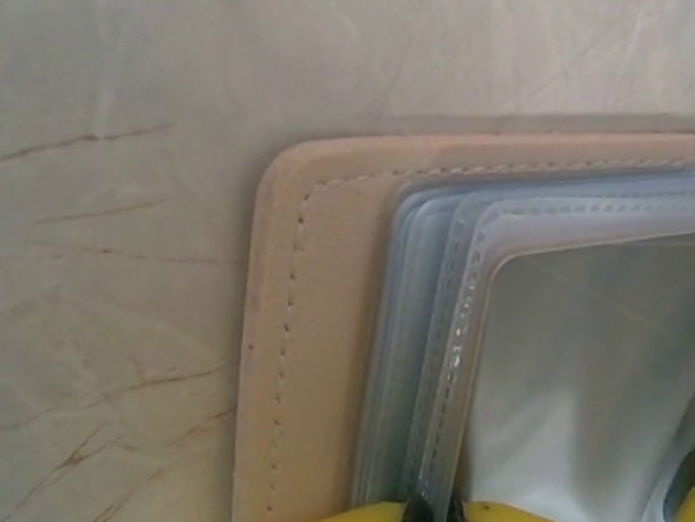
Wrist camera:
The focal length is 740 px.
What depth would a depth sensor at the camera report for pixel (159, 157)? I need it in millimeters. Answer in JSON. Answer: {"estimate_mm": 64}
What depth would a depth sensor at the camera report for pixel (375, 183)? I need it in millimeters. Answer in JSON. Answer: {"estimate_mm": 75}
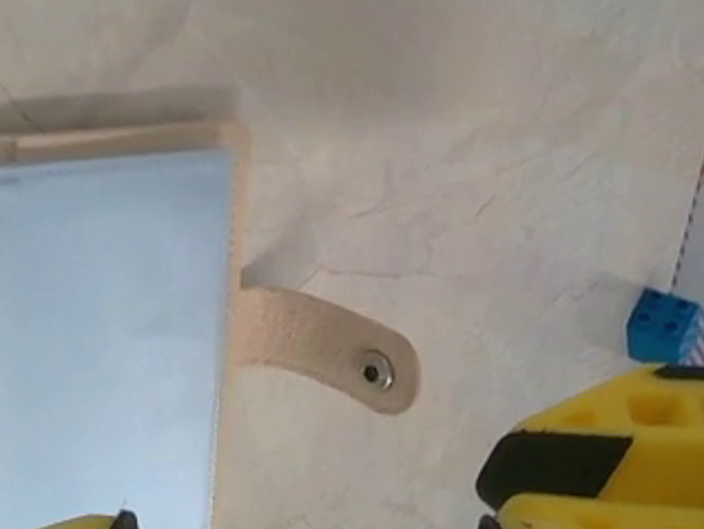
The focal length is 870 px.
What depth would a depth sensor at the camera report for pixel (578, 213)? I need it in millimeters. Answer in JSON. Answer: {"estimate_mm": 403}
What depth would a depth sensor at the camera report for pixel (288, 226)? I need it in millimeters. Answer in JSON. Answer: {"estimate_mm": 224}
